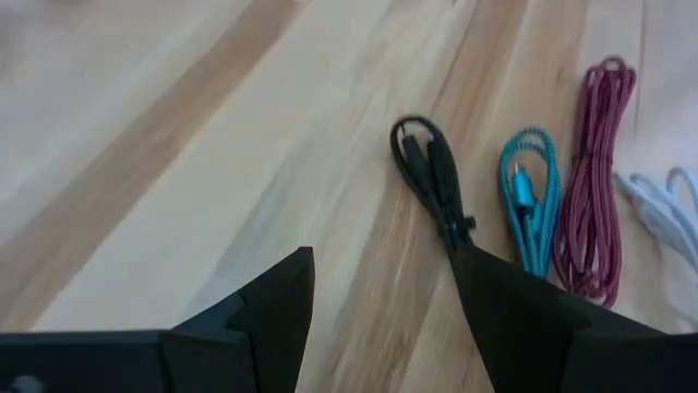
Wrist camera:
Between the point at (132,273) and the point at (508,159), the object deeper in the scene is the point at (508,159).
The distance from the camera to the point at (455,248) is sixteen centimetres.
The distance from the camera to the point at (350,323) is fourteen centimetres.
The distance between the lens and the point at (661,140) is twenty-two centimetres.
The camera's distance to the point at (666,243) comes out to seventeen centimetres.
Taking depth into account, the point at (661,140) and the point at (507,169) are twelve centimetres apart.
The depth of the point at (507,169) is eighteen centimetres.
